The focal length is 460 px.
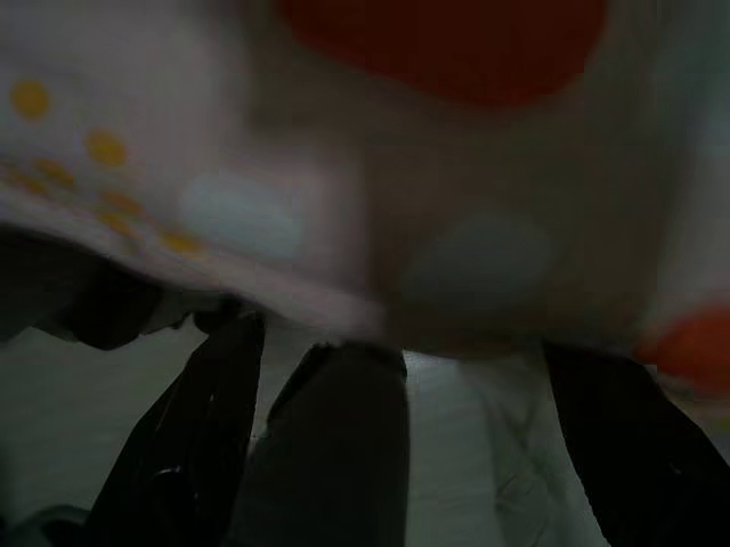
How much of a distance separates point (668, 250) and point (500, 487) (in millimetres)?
660

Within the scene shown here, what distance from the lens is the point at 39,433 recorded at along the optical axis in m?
0.909

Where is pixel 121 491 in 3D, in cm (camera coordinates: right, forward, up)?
(-3.5, 6.6, -3.2)

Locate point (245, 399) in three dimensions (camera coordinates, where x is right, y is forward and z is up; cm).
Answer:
(-2.4, 9.3, -2.7)

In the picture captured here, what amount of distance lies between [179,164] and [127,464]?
0.175 feet

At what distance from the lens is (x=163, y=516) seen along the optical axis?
66mm

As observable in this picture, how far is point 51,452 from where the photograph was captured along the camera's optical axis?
89.8cm

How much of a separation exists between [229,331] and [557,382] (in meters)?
0.068

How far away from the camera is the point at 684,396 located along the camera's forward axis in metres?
0.096

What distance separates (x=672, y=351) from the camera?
89 millimetres

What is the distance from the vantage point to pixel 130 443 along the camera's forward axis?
0.072 m

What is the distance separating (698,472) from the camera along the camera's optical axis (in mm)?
67

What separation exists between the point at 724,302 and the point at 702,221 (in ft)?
0.048

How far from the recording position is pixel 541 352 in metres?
0.092

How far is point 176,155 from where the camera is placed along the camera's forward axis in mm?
88

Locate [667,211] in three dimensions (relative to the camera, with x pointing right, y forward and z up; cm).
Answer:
(5.2, 7.8, 1.0)

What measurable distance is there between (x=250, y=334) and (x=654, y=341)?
81 mm
